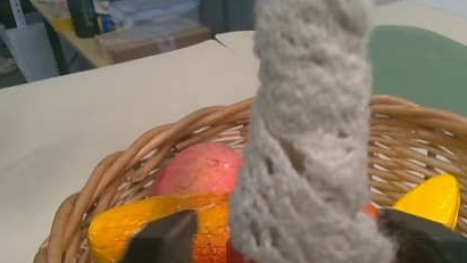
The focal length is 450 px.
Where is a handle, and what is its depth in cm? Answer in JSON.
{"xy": [313, 149], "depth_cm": 5.9}
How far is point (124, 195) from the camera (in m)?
0.209
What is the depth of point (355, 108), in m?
0.057
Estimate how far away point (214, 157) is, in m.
0.212
